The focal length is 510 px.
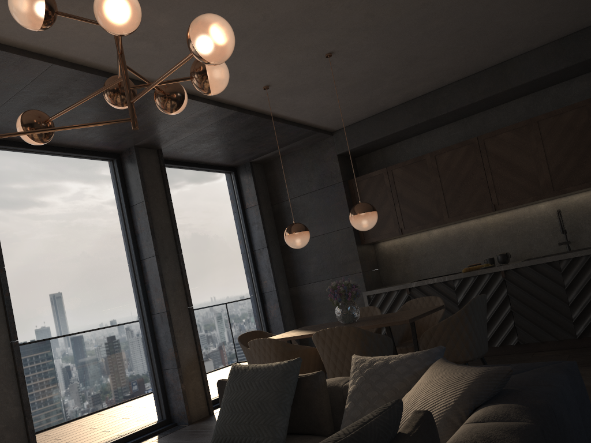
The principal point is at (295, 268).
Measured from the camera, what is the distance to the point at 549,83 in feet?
17.8

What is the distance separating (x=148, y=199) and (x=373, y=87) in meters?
2.66

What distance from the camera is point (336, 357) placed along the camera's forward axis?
11.8 ft

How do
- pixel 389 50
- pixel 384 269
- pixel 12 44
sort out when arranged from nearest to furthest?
pixel 12 44, pixel 389 50, pixel 384 269

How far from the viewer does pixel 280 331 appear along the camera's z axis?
6.92m

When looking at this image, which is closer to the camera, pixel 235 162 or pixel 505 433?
pixel 505 433

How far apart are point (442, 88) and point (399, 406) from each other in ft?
16.8

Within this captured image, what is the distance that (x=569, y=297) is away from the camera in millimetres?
5120

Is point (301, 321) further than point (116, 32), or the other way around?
point (301, 321)

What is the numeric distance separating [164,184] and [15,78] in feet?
7.21

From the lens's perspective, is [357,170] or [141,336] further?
[357,170]

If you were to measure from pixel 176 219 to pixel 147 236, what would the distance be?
74 cm

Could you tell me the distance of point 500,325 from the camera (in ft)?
18.0

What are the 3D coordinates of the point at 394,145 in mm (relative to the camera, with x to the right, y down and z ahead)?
(1289, -1604, 6637)

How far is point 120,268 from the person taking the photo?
5.35 m

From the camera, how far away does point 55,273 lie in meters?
4.76

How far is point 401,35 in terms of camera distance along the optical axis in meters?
4.28

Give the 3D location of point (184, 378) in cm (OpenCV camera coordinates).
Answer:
(-117, 117, 541)

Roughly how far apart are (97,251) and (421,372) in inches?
152

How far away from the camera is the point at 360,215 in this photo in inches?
164

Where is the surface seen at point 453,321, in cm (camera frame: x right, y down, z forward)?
(112, 37, 361)

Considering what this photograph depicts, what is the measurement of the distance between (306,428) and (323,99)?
3.74 m

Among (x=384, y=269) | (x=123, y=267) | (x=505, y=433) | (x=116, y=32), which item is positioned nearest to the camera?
(x=505, y=433)
